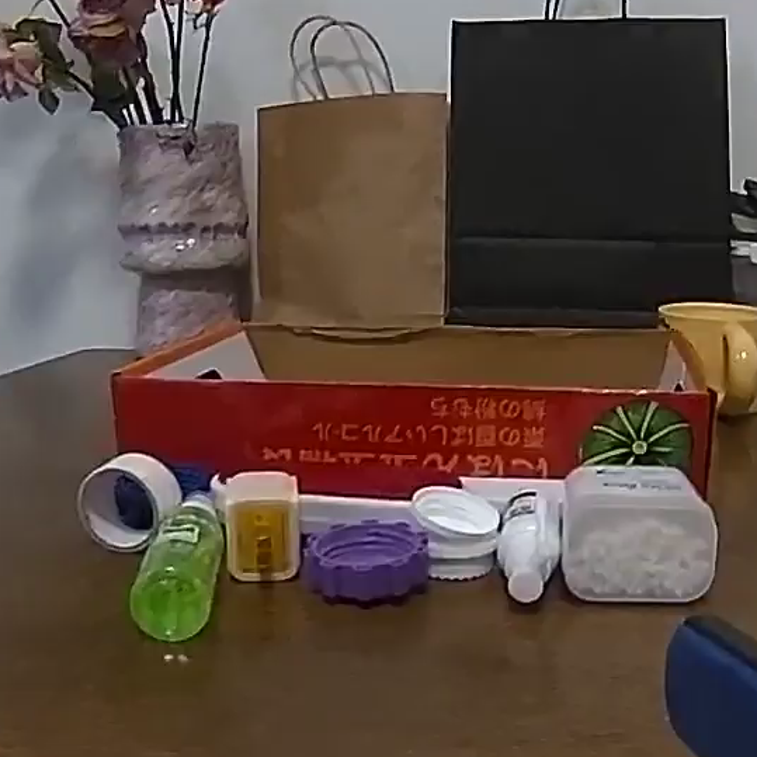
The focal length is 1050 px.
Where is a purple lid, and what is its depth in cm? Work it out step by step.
Location: (363, 563)
Edges: (304, 561), (427, 561)
Span in pixels = 427 − 304 = 123 px
True span ≈ 5.3 cm
Depth = focal length × true span ÷ span in pixels = 1050 × 5.3 ÷ 123 = 45.2 cm
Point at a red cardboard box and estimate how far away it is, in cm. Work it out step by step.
Location: (440, 405)
Edges: (112, 407), (712, 416)
Span in pixels = √((712 − 112)² + (416 − 407)²) = 600 px
True span ≈ 32.9 cm
Depth = focal length × true span ÷ span in pixels = 1050 × 32.9 ÷ 600 = 57.6 cm
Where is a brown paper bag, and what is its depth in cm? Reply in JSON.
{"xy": [346, 170], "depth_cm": 101.4}
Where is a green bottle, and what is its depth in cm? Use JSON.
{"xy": [174, 582], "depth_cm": 40.5}
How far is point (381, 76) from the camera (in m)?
1.045
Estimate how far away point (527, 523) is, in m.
0.454
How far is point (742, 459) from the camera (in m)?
0.640
